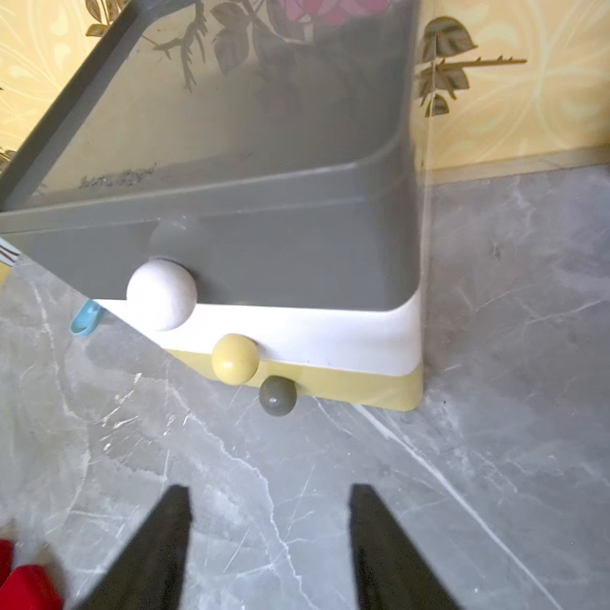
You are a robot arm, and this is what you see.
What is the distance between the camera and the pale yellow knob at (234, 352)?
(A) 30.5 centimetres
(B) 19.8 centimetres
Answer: B
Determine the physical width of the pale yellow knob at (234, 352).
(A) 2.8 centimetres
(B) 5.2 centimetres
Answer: A
